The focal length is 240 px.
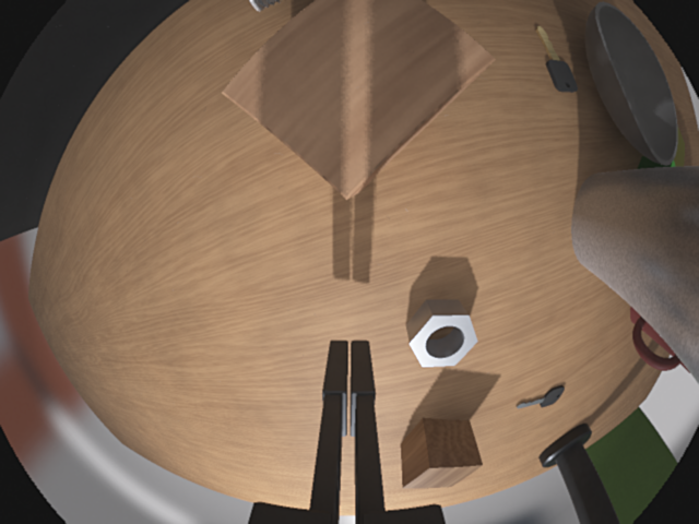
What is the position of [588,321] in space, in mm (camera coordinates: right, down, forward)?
(184, 46, 115)

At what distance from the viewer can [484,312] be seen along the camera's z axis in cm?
12.0

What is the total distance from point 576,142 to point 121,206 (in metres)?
0.309

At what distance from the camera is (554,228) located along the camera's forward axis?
10.0 cm

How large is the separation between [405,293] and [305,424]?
5.65 inches

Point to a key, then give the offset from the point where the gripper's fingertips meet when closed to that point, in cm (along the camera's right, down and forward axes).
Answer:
[545,399], offset (17.5, 7.7, 3.6)

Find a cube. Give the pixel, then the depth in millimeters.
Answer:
(439,453), 120 millimeters

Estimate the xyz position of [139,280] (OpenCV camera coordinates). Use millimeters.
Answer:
(-167, 14, 138)

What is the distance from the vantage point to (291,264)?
121 millimetres

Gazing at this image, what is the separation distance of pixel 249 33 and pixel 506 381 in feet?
0.922

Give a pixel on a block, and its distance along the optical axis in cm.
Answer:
[356, 83], 4.0 cm

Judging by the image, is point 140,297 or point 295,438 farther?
point 295,438

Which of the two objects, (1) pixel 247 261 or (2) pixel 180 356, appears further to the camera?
(2) pixel 180 356

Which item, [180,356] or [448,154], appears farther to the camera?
[180,356]

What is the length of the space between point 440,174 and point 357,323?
0.289 feet

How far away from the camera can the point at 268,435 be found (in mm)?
180

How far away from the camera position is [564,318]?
0.116 meters

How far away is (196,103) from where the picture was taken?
9.6cm

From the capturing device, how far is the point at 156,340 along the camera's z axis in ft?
0.515

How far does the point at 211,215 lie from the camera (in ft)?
0.382

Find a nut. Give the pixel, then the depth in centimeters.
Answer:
(447,344), 12.0 centimeters
